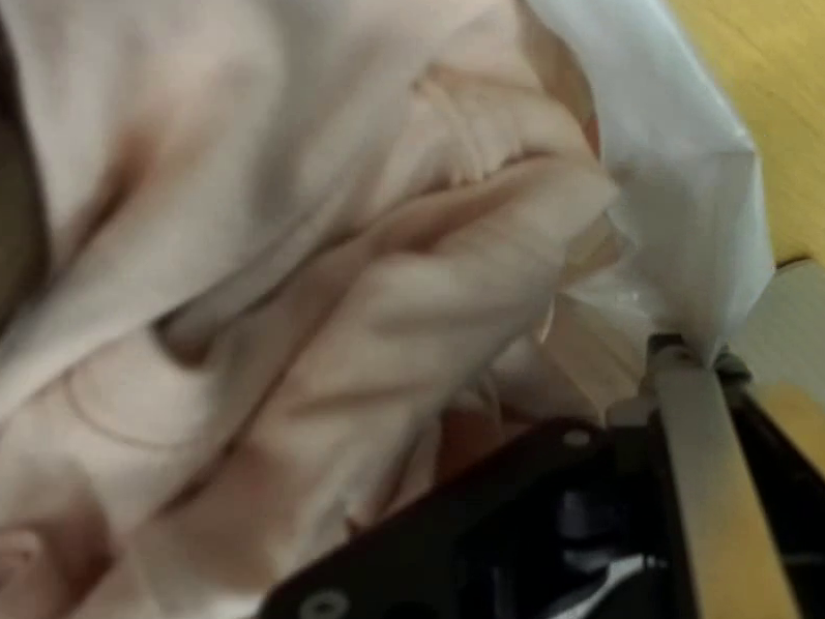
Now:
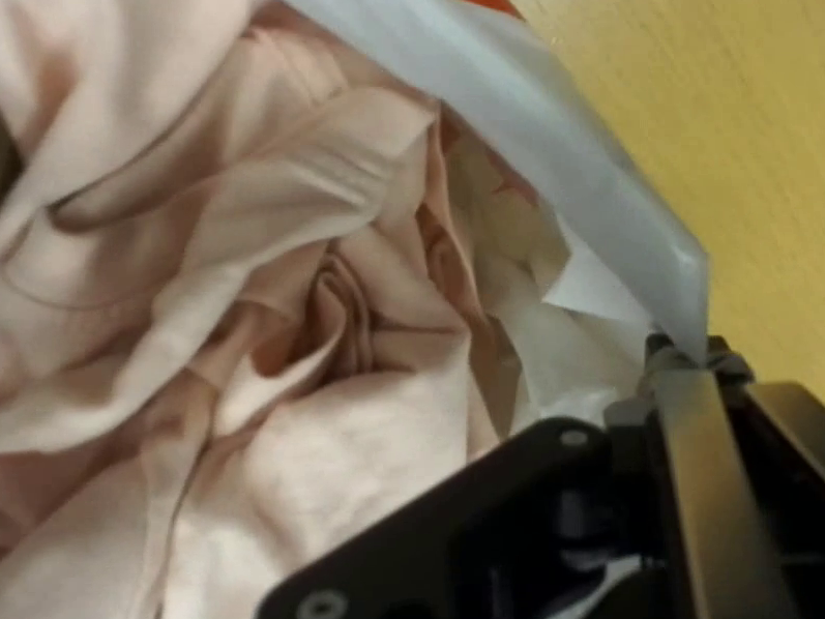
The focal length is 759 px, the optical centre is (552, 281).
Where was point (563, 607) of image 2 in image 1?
on the gripper
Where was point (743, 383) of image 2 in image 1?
on the gripper
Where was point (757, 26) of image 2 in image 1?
out of view
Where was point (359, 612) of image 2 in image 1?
on the gripper
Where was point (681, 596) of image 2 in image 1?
on the gripper
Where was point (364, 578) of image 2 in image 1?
on the gripper
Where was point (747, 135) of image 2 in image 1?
out of view
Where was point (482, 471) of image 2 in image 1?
on the gripper
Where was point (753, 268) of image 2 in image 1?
out of view
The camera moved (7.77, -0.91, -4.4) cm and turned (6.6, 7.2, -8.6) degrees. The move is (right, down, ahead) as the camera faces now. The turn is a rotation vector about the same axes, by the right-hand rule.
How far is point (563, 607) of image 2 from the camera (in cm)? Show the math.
Same point in image 1: it moves with the camera, so can't triangulate
Estimated depth ≈ 11.4 cm
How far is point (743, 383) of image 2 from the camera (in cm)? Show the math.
Same point in image 1: it moves with the camera, so can't triangulate
Estimated depth ≈ 14.7 cm
